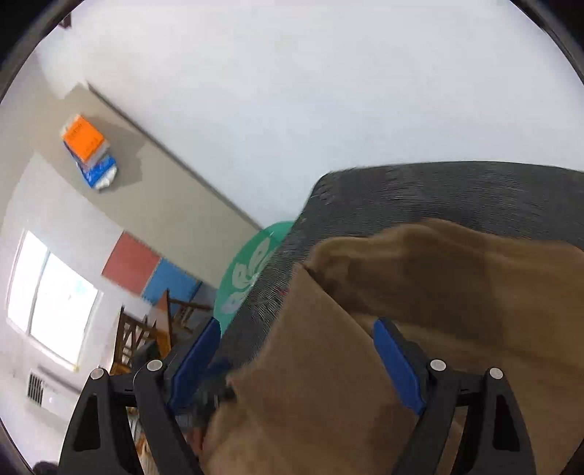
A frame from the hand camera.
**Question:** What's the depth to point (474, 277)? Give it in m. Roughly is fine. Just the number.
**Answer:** 0.17

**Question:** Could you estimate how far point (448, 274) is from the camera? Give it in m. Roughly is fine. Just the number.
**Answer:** 0.19

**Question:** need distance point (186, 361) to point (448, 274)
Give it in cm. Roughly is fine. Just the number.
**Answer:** 23

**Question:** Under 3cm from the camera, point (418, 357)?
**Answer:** No

